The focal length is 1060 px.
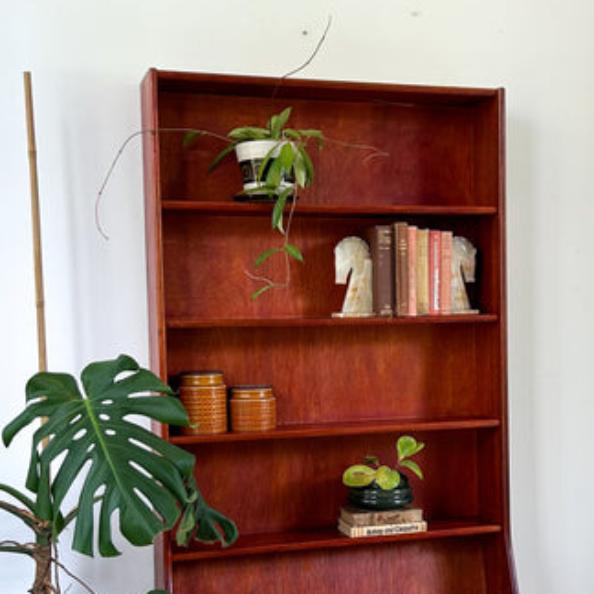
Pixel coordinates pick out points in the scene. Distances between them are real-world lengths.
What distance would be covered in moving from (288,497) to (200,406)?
477mm

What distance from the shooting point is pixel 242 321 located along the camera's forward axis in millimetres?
3004

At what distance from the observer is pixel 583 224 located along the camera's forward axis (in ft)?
11.7

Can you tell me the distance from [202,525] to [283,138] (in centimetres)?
108

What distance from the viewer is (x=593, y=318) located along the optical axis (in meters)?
3.58

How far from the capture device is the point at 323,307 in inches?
130

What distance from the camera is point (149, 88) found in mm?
2973

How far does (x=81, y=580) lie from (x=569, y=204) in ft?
6.51

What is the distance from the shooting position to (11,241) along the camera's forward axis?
311 centimetres

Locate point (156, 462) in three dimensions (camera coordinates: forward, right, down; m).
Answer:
(2.39, -0.31, 0.37)

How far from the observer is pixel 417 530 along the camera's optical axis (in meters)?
3.08

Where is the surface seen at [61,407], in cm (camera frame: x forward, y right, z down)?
(243, -53, 25)

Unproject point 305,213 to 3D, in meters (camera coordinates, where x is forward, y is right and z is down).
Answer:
(3.14, 0.03, -0.24)

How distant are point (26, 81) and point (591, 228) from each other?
1.87 m

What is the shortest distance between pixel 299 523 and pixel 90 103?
140 cm

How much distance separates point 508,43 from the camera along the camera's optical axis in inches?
139

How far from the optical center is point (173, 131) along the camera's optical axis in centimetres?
305

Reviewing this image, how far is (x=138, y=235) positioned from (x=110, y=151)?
0.84 ft
